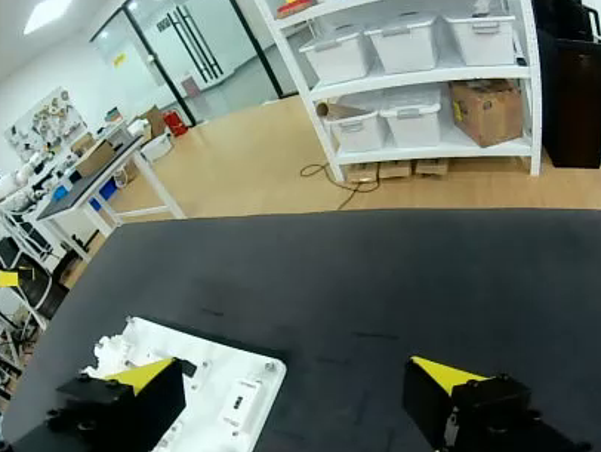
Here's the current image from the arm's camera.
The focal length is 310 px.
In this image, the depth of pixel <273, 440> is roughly 239 mm.
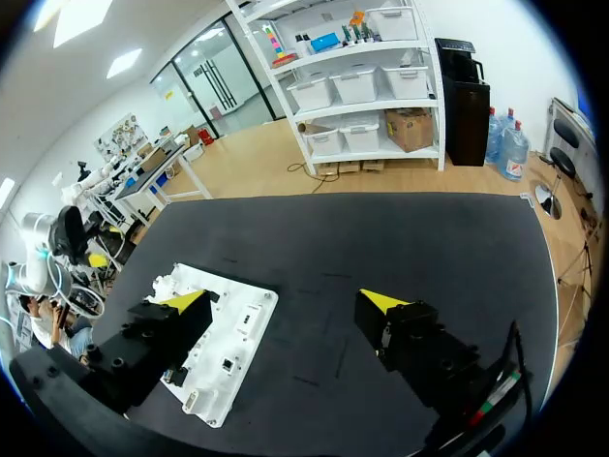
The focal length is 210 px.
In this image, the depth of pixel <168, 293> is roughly 358 mm.
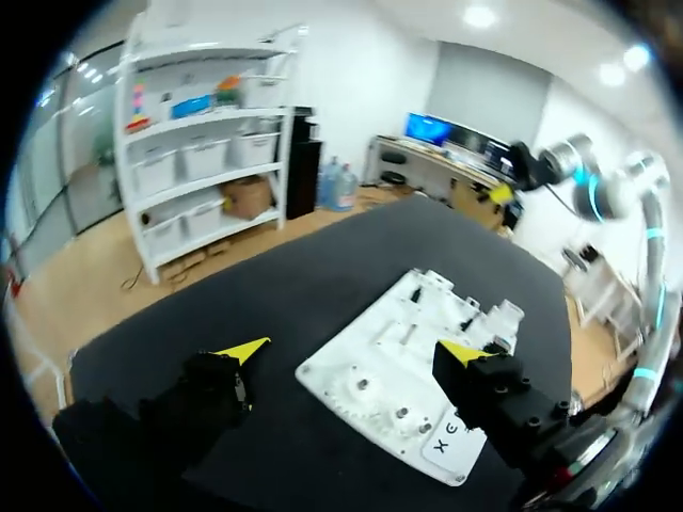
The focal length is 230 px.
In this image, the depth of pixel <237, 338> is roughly 256 mm.
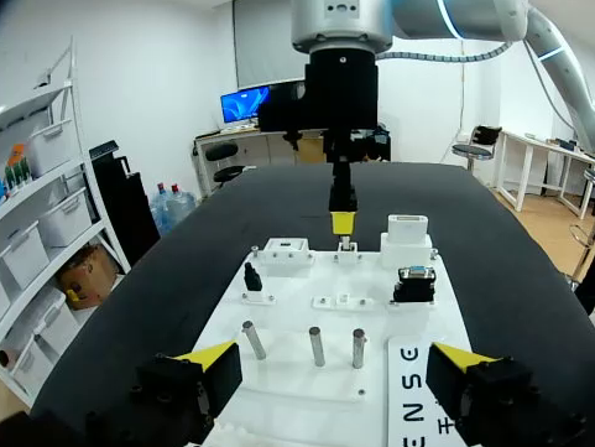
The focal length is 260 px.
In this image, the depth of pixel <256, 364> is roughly 189 mm.
